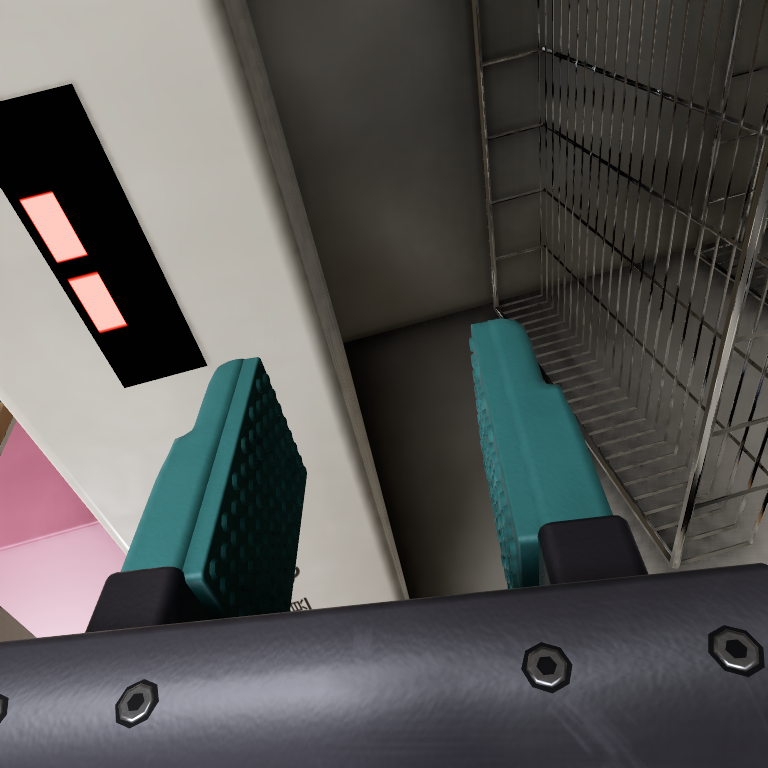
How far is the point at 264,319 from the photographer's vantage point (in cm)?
17.3

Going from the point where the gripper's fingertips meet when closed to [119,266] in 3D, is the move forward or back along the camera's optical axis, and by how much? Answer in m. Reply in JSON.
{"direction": "forward", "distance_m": 0.023}

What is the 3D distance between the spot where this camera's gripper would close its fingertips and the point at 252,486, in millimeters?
38

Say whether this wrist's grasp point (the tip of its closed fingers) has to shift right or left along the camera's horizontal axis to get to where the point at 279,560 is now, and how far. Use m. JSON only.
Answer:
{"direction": "left", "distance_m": 0.020}

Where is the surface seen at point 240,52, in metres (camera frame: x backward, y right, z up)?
(-0.137, -0.034, 0.078)

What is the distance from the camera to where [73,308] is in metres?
0.159

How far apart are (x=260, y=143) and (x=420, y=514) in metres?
0.353

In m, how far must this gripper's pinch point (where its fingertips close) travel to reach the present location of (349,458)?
0.088

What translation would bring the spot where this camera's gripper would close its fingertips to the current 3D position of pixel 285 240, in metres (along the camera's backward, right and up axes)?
(-0.029, -0.026, 0.045)

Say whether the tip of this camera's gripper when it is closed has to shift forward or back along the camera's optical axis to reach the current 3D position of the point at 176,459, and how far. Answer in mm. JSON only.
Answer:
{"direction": "back", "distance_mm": 31}

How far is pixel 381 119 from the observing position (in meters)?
0.517

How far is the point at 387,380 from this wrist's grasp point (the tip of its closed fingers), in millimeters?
456

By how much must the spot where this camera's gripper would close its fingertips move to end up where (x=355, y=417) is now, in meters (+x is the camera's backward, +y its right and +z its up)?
(-0.151, -0.013, -0.011)

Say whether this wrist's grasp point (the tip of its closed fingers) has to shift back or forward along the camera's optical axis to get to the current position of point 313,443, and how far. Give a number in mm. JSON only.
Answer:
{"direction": "forward", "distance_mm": 76}

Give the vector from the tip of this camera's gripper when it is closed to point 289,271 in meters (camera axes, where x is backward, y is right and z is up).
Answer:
(-0.035, -0.026, 0.037)

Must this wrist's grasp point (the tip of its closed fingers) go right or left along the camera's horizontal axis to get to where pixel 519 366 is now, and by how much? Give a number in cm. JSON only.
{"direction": "right", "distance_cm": 2.5}

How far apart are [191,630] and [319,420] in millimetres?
134

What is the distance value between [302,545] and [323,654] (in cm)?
18.4

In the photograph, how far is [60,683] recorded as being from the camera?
0.066 metres

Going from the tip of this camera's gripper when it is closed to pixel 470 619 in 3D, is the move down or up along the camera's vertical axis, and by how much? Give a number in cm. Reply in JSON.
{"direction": "down", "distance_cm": 2.0}
